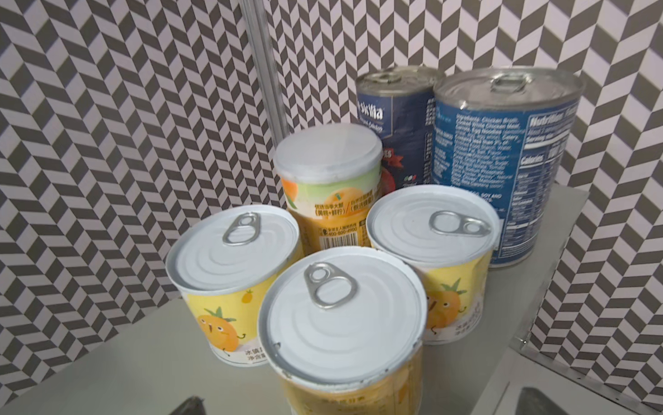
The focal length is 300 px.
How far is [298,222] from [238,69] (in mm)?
564

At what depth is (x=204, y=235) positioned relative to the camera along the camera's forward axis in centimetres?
19.7

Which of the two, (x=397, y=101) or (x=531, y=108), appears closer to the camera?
(x=531, y=108)

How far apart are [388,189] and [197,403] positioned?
0.711ft

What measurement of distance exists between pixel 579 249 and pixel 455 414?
1.338ft

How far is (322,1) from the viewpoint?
55.8cm

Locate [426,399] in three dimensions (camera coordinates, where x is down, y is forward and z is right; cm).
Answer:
(9.7, 15.0, 5.1)

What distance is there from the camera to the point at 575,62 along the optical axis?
0.346 metres

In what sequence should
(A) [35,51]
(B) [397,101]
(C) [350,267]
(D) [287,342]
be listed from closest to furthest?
(D) [287,342]
(C) [350,267]
(B) [397,101]
(A) [35,51]

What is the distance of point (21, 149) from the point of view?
0.470m

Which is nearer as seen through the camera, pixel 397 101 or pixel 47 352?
pixel 397 101

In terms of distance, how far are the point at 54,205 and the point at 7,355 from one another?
0.778 ft

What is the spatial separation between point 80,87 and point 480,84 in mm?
565

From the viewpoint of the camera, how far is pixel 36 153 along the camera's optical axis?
482 millimetres

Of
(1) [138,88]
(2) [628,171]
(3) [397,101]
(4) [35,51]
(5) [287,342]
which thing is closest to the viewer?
(5) [287,342]

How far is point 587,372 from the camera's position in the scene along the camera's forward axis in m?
0.469

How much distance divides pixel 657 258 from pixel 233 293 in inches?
19.96

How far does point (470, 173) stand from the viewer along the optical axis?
189mm

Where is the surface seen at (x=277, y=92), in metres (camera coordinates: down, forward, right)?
(-0.238, 0.731, -0.116)

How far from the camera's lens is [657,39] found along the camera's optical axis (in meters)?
0.294

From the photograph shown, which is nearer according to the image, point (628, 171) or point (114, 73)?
point (628, 171)

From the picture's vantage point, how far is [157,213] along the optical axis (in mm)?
622

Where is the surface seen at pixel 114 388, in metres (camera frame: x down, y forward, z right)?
(0.106, 0.185, -0.133)
